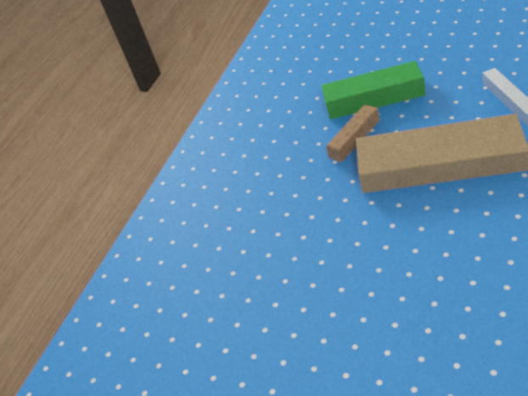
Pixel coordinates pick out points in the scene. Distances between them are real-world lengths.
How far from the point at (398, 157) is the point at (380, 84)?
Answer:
0.101 m
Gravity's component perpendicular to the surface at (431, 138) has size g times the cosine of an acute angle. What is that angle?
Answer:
0°
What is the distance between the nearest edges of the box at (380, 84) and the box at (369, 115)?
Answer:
0.009 m
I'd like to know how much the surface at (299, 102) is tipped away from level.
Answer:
0°
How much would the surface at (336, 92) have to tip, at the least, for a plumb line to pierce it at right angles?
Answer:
0°
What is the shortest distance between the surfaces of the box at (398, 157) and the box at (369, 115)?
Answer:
0.009 m
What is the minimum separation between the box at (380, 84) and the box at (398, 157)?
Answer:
0.059 m
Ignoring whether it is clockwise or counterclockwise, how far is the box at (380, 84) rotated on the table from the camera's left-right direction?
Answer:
5°
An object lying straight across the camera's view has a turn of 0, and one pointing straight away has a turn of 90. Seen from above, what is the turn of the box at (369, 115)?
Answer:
51°
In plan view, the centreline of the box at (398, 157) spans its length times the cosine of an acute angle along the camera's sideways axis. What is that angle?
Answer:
3°
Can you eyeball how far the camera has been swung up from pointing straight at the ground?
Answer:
48°
